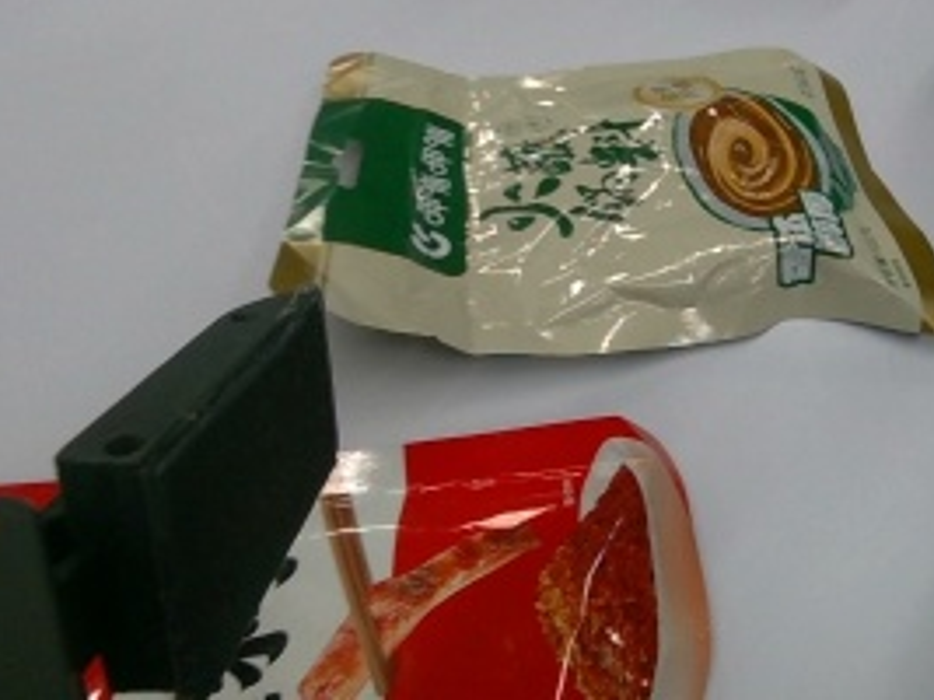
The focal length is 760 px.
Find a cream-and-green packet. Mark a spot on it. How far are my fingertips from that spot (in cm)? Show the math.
Where the fingertips would meet: pixel (635, 330), depth ≈ 11.4 cm
Cream-and-green packet: pixel (617, 204), depth ≈ 22.3 cm
Ahead = object depth − fingertip depth = 22.3 − 11.4 = 10.9 cm
Right of the fingertips ≈ 0.4 cm
Down from the fingertips ≈ -3.0 cm
Straight-line distance = √(ahead² + right² + down²) = √(10.9² + 0.4² + (-3.0)²) = 11.3 cm
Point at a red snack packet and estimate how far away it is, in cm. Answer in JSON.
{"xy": [529, 579], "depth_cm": 15.0}
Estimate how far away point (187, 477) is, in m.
0.066
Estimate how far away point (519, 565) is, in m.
0.152
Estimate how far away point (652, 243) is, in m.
0.212
